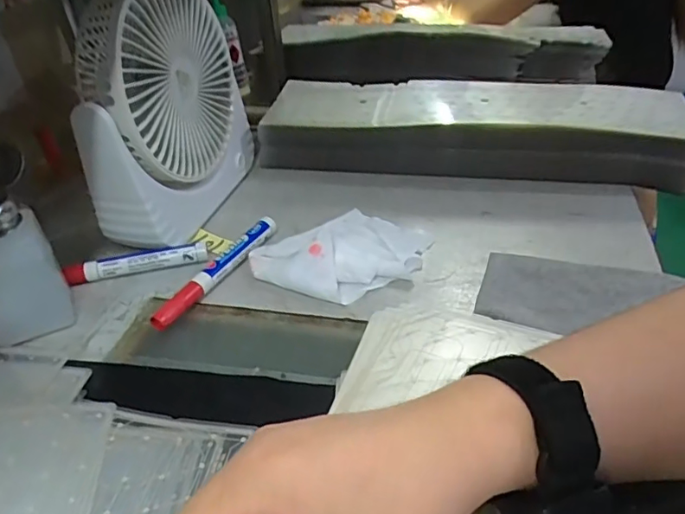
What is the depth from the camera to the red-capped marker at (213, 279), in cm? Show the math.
Edge pixels: (154, 327), (273, 220)
Actual size across the view ≈ 12.7 cm
Size in pixels = √((273 − 154)² + (327 − 220)²) = 160 px
Focal length ≈ 530 px
Depth = focal length × actual size ÷ size in pixels = 530 × 12.7 ÷ 160 = 42.1 cm
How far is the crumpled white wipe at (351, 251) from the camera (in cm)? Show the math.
Edge pixels: (249, 262), (432, 239)
Actual size across the view ≈ 15.1 cm
Size in pixels = √((432 − 249)² + (262 − 239)²) = 184 px
Depth = focal length × actual size ÷ size in pixels = 530 × 15.1 ÷ 184 = 43.5 cm
